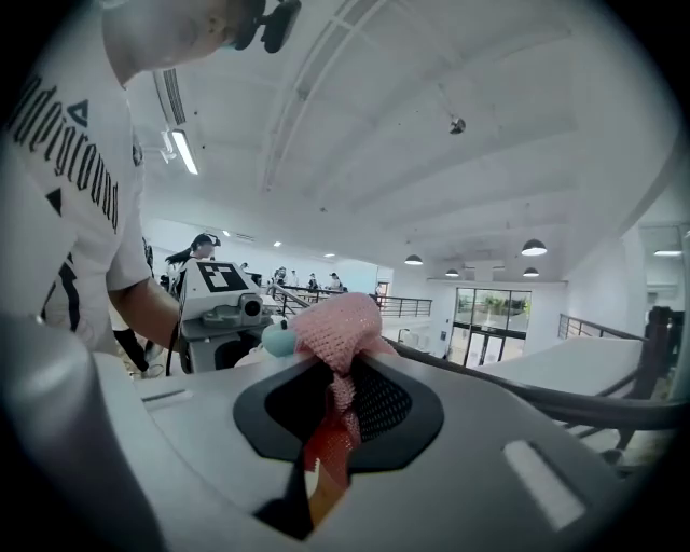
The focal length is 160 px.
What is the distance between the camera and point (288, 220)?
The camera is 14.0 ft from point (288, 220).
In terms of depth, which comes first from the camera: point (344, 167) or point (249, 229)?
Closer: point (344, 167)
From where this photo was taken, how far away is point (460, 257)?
Roughly 19.6 ft.
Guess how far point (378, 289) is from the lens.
Looks like 20.8 ft.
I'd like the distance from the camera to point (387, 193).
The camera is 12.7 ft from point (387, 193).
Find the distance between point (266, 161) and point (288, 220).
That's roughly 5.8 ft.
